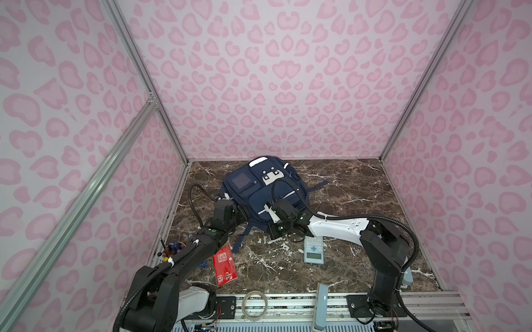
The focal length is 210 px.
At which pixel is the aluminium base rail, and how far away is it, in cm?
(281, 306), 76.1 cm
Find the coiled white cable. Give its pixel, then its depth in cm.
(243, 303), 73.9 cm
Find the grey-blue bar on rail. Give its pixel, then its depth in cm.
(323, 288), 75.6 cm
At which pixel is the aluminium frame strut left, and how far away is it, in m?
(98, 178), 0.639 m
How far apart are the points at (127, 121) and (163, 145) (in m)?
0.26
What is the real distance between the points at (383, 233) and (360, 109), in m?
0.70
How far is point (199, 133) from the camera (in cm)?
112.9
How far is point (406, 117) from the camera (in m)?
1.02
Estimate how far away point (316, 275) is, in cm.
82.2
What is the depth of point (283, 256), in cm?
87.2
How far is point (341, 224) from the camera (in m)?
0.56
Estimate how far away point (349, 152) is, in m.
1.25
